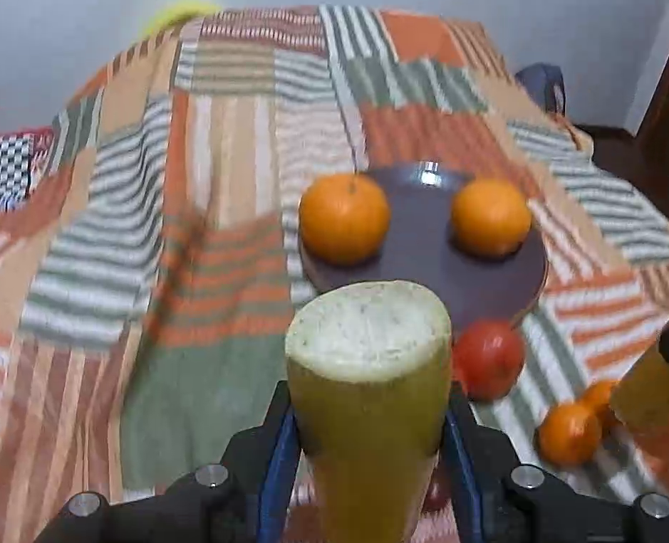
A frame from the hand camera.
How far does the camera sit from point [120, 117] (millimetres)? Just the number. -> 441
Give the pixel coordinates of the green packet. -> no green packet in this image
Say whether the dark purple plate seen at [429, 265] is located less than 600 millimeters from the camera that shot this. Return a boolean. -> true
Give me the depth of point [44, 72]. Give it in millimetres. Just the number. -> 1039
